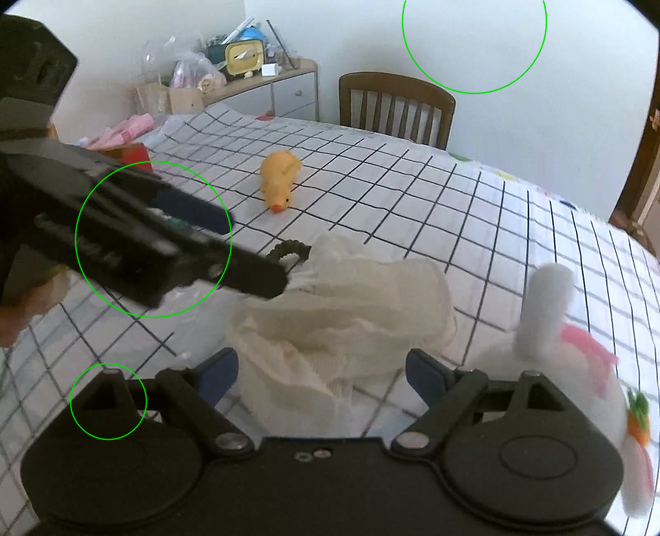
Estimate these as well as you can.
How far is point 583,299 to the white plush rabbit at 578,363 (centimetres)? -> roughly 20.7 cm
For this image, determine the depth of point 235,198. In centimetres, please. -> roughly 34.5 cm
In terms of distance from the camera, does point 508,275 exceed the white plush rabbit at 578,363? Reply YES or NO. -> YES
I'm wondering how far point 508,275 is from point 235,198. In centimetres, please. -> roughly 30.8 cm
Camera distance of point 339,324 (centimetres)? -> roughly 18.1 cm
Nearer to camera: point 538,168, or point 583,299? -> point 583,299
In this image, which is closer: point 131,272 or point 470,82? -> point 131,272
